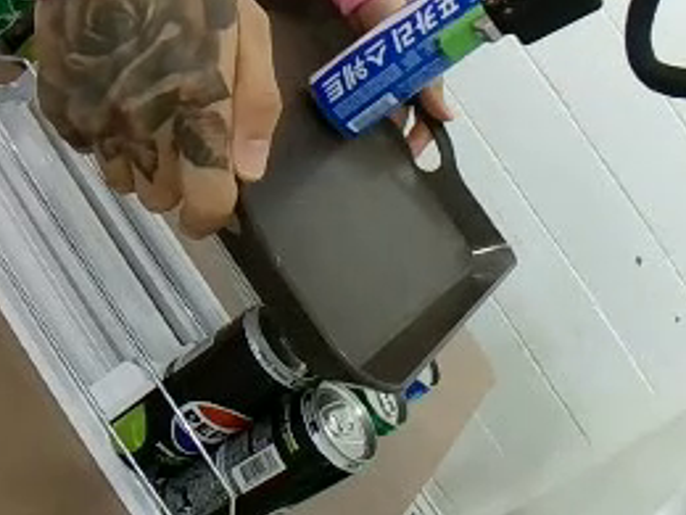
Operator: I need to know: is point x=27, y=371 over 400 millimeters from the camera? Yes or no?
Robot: Yes
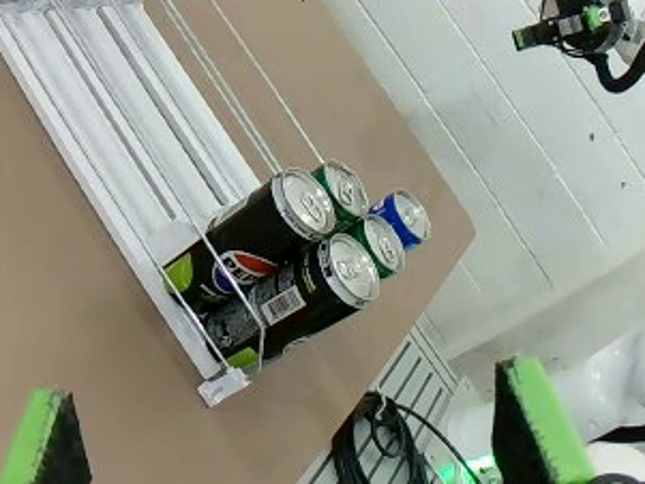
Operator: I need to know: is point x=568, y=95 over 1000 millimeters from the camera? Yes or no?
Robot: Yes
